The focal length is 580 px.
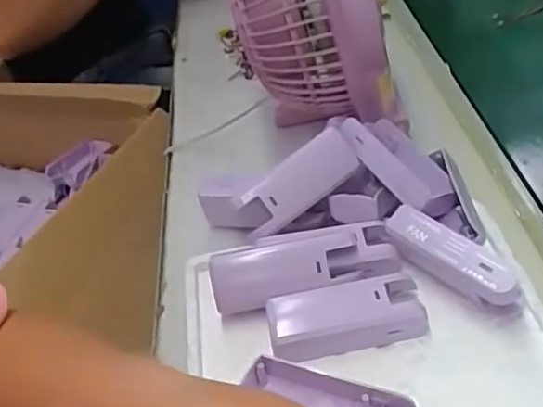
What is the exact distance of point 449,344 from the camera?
0.389 m

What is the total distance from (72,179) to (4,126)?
14.3cm

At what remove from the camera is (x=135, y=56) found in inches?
40.56

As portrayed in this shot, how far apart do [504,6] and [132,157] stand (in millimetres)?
855

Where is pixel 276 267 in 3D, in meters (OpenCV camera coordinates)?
(0.004, 0.048, 0.430)

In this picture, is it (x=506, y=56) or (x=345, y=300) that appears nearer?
(x=345, y=300)

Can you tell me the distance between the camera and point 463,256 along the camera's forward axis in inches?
15.28

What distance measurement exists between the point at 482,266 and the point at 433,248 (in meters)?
0.037

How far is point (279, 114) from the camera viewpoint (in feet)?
2.079

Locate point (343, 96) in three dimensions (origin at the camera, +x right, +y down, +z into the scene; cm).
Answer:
(6.7, -9.7, 53.3)

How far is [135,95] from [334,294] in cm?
47.8

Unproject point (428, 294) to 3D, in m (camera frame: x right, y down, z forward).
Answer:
(0.117, 0.068, 0.418)

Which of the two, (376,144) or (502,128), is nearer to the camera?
(376,144)

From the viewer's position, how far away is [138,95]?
0.781 m

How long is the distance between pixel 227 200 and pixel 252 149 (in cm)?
17.3

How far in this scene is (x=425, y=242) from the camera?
0.407 metres

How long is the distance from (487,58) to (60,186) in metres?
0.987

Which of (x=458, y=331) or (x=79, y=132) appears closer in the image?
(x=458, y=331)

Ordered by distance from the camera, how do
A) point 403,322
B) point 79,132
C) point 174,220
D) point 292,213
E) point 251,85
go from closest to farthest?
1. point 403,322
2. point 292,213
3. point 174,220
4. point 251,85
5. point 79,132

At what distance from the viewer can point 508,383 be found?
1.169 ft

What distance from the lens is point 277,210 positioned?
1.508 ft

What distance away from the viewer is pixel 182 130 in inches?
25.99

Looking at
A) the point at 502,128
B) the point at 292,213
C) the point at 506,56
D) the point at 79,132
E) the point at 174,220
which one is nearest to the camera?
the point at 292,213
